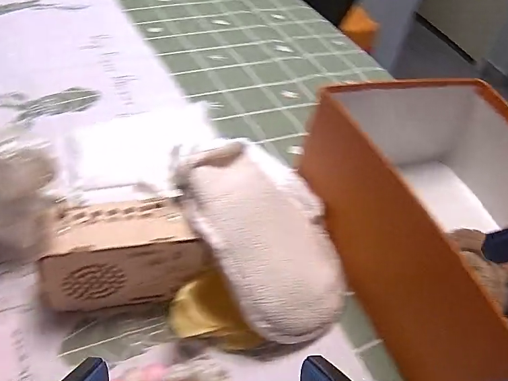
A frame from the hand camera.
### Once the image is turned upside down by a half-turn rotation, is the white fluffy toy on the left or right of the cream mitt? Format: JSON
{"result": "right"}

### Which is nearer the right edge of the frame, the white fluffy toy or the yellow wrapper? Format: JSON
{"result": "the yellow wrapper"}

### If you crop this photo from the top edge downward, is the white fluffy toy the last of the two to be cut away, compared with the yellow wrapper? Format: JSON
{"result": "no"}

